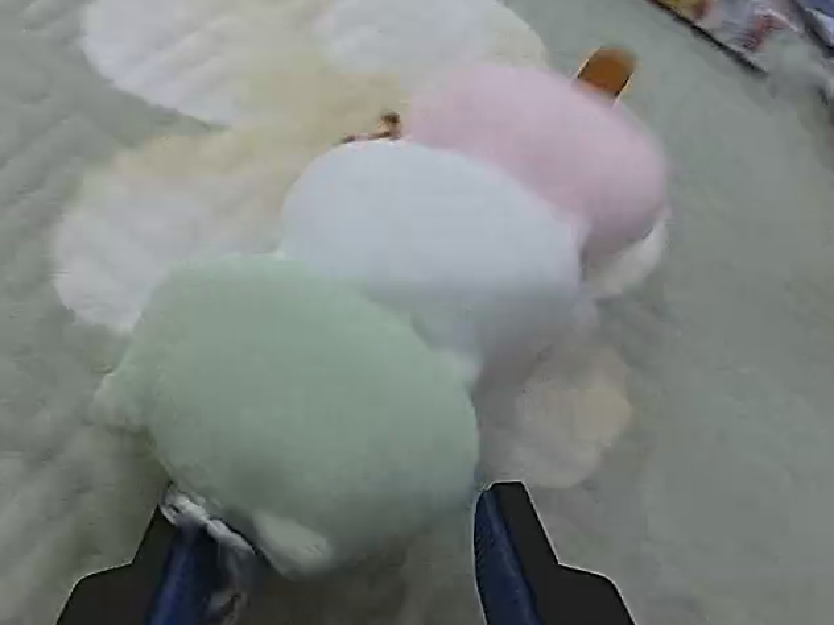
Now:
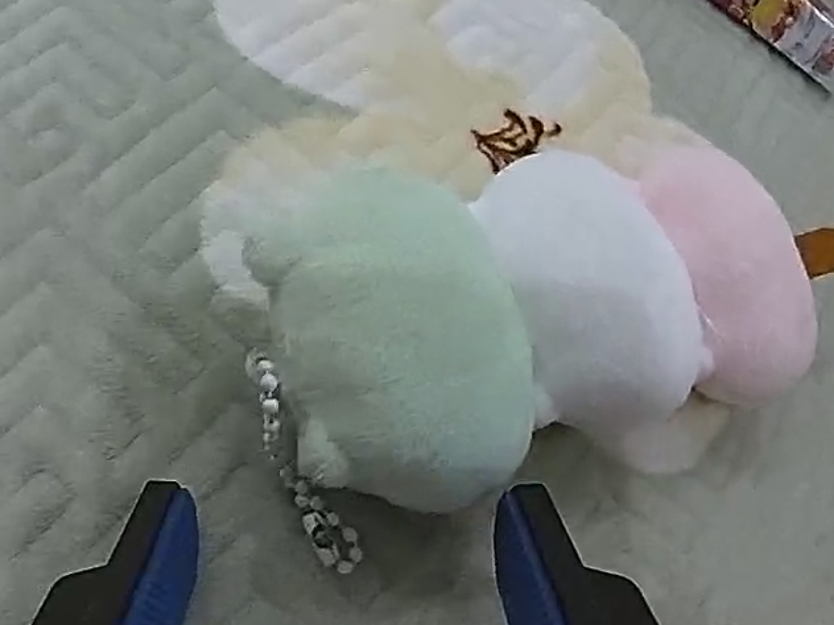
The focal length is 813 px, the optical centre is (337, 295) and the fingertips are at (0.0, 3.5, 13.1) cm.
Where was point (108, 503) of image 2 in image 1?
out of view
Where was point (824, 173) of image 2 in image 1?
[749, 156]
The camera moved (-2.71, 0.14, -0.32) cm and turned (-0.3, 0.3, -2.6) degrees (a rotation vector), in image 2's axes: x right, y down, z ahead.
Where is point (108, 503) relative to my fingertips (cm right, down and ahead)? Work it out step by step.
Match in image 1: out of view, so can't triangulate
Estimated depth ≈ 12.0 cm
Right of the camera ≈ -3.6 cm
Down from the camera ≈ 3.2 cm
Offset = (right, down, depth) - fingertips = (-3.6, 3.2, 12.0) - (0.0, 3.5, 13.1) = (-3.6, -0.3, -1.1) cm
Would closing now pinch that exact spot? maybe
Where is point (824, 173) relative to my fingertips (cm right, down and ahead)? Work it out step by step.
Match in image 1: (749, 156)
Lens distortion: too large to triangulate
Estimated depth ≈ 20.7 cm
Right of the camera ≈ 14.4 cm
Down from the camera ≈ -3.6 cm
Offset = (right, down, depth) - fingertips = (14.4, -3.6, 20.7) - (0.0, 3.5, 13.1) = (14.4, -7.1, 7.6) cm
Would closing now pinch that exact spot? no
